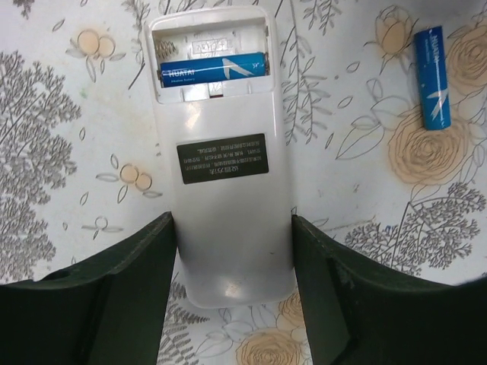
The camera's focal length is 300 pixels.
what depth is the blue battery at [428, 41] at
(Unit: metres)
0.124
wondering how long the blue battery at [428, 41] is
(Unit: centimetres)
4.3
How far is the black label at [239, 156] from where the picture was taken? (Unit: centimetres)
12.7
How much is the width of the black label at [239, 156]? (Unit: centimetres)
1.7
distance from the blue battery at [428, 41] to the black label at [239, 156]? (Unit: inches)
3.7
